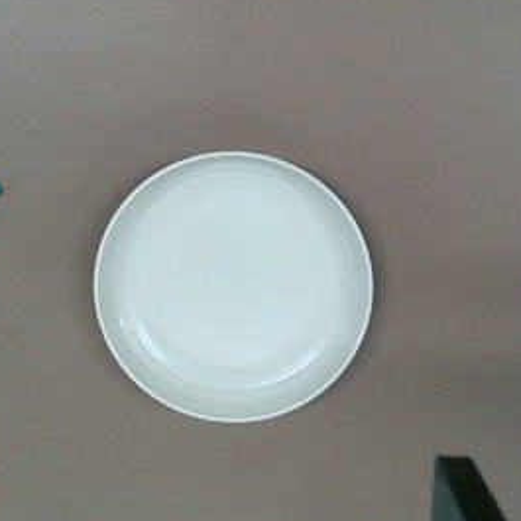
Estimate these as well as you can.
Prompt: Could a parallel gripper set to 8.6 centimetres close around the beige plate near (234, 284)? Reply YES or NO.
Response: NO

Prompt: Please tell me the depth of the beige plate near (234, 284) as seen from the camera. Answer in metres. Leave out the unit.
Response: 0.560

